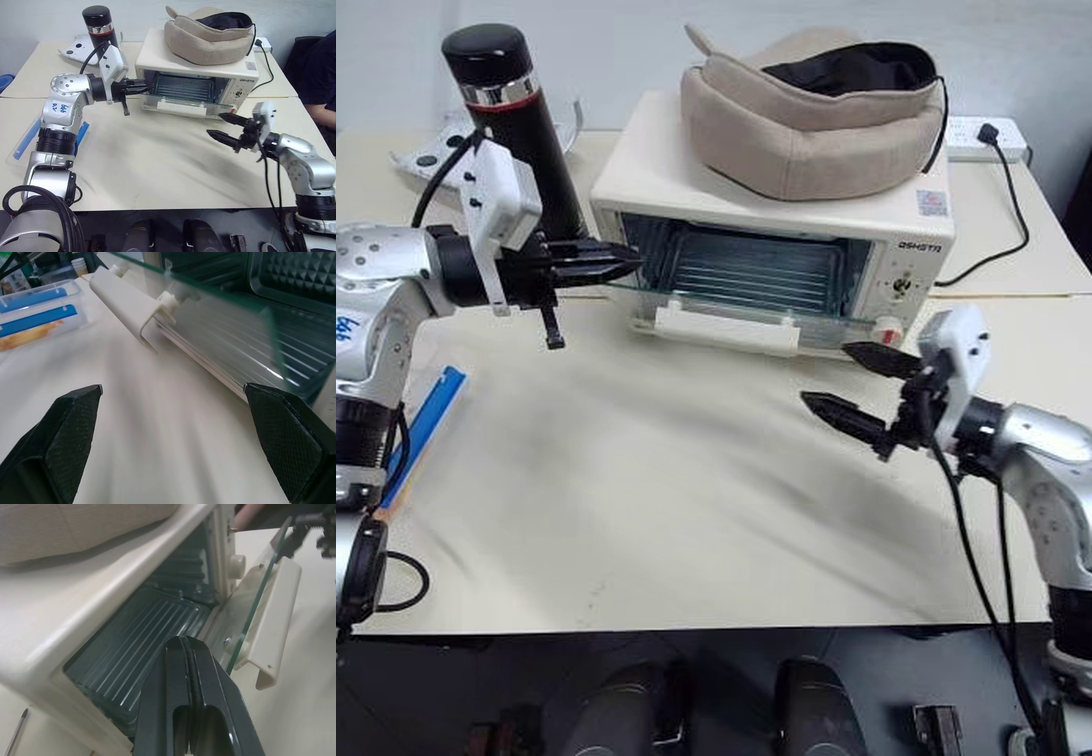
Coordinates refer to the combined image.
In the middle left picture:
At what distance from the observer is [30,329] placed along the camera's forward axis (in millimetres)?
395

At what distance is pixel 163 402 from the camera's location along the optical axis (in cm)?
24.2

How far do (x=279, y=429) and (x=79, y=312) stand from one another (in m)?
0.522

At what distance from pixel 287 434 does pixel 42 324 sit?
16.71 inches

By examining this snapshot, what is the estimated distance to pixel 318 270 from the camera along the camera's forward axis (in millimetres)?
266

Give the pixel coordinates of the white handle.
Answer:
[128,310]

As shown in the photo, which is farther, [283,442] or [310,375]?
[310,375]

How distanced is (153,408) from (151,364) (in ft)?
0.274

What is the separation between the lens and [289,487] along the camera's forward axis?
68 millimetres

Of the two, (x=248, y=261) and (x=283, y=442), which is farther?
(x=248, y=261)

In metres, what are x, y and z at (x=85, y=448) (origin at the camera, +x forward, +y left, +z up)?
(0.081, 0.031, -0.028)

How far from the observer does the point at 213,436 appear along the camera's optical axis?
0.652 ft

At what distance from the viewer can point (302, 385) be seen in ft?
0.619

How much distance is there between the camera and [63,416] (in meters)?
0.067

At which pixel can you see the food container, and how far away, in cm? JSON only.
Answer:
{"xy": [37, 321], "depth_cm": 37.4}

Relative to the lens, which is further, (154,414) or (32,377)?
(32,377)

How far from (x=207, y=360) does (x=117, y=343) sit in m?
0.193

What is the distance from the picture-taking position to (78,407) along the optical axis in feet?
0.248

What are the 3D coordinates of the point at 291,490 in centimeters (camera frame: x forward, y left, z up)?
(6.6, -4.1, -3.7)
